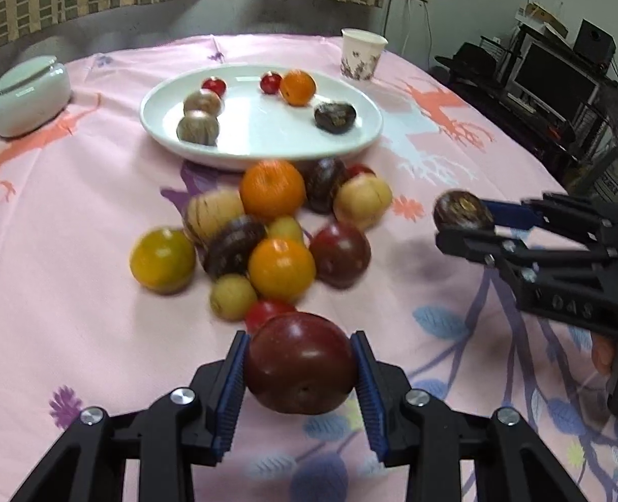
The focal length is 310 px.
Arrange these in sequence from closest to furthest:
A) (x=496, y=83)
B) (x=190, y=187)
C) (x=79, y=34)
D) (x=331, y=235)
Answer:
(x=331, y=235), (x=190, y=187), (x=79, y=34), (x=496, y=83)

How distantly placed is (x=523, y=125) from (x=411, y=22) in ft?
2.103

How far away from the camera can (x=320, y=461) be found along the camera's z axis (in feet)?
0.434

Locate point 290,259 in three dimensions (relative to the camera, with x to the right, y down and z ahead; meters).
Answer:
(-0.010, 0.005, 0.170)

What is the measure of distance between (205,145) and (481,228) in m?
0.230

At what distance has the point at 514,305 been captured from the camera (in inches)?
8.60

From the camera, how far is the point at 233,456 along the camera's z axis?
12.7cm

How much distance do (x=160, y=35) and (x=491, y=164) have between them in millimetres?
1029

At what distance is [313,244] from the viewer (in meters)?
0.194

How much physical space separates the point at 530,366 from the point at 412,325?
0.109m

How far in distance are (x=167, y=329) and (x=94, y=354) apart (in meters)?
0.050

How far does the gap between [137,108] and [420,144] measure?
35.1 centimetres

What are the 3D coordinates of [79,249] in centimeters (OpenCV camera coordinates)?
(-16.9, -0.2, 18.6)

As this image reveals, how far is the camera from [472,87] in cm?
113.3

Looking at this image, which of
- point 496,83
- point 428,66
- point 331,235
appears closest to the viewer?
point 331,235

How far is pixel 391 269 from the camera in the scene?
0.730 ft

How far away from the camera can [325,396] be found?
93mm

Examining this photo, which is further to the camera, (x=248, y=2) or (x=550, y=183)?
(x=248, y=2)

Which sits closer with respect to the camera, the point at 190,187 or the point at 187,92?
the point at 190,187

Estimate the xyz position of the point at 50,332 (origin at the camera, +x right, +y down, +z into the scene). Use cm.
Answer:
(-16.4, 5.1, 14.3)

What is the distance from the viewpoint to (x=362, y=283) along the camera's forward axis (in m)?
0.211

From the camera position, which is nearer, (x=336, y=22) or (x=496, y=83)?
(x=336, y=22)

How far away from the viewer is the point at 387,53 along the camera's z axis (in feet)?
1.975
